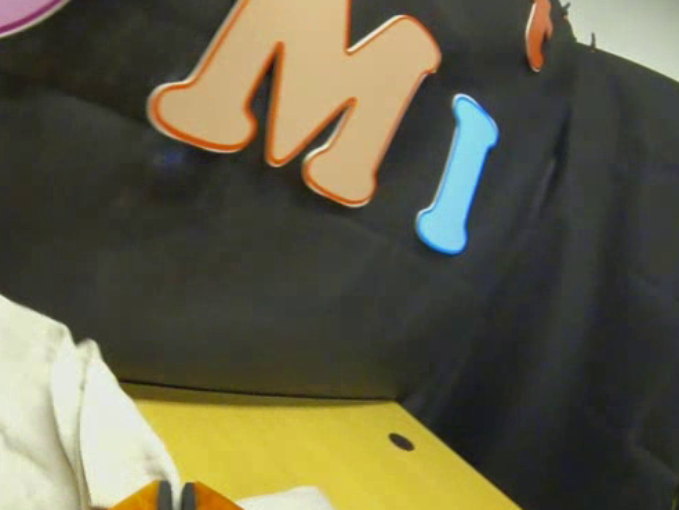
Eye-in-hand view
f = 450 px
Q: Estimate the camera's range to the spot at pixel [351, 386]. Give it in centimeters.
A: about 66.3 centimeters
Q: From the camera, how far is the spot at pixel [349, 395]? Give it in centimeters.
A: about 69.0 centimeters
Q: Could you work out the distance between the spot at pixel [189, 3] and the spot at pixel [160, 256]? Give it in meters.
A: about 0.258 meters
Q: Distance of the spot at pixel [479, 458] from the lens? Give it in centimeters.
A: about 81.1 centimeters
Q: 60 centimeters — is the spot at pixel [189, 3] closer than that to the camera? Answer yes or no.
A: yes
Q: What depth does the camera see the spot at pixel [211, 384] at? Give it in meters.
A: about 0.489 meters
